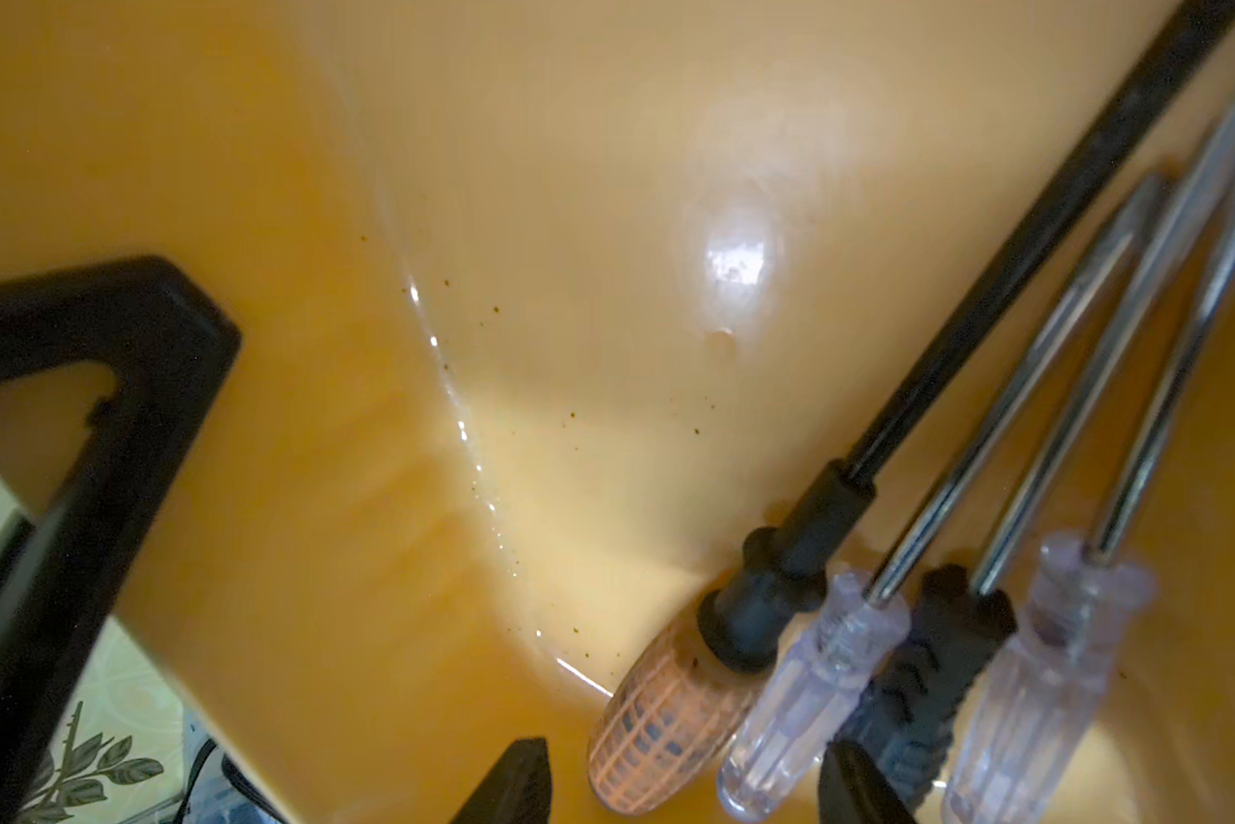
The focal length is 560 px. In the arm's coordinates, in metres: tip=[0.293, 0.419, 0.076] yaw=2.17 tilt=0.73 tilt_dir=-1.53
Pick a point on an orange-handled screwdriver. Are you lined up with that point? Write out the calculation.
Orange-handled screwdriver: at (662, 728)
Going straight down, the gripper lands at: (734, 717)
Offset right in the image ≈ -0.013 m
Offset up in the image ≈ -0.005 m
Image right, in the arm's axes = (cos(yaw), sin(yaw)) = (cos(2.17), sin(2.17)) = (-0.564, 0.826)
Image up, in the arm's axes = (-sin(yaw), cos(yaw)) = (-0.826, -0.564)
Move = offset right * image right + offset up * image up = -0.013 * (-0.564, 0.826) + (-0.005) * (-0.826, -0.564) = (0.011, -0.008) m
Goal = tip + move = (0.293, 0.419) + (0.011, -0.008) = (0.304, 0.411) m
Length of the move = sqrt(0.011^2 + (-0.008)^2) = 0.014 m
Lined up (within 0.02 m)? 0.014 < 0.02, so yes
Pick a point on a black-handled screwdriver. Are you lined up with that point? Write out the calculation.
Black-handled screwdriver: at (928, 666)
Going straight down, the gripper lands at: (734, 717)
Offset right in the image ≈ 0.033 m
Offset up in the image ≈ 0.014 m
Image right, in the arm's axes = (cos(yaw), sin(yaw)) = (cos(2.17), sin(2.17)) = (-0.564, 0.826)
Image up, in the arm's axes = (-sin(yaw), cos(yaw)) = (-0.826, -0.564)
Move = offset right * image right + offset up * image up = 0.033 * (-0.564, 0.826) + 0.014 * (-0.826, -0.564) = (-0.030, 0.019) m
Goal = tip + move = (0.293, 0.419) + (-0.030, 0.019) = (0.263, 0.438) m
Length of the move = sqrt((-0.030)^2 + 0.019^2) = 0.036 m
Lined up (within 0.02 m)? 0.036 >= 0.02, so no
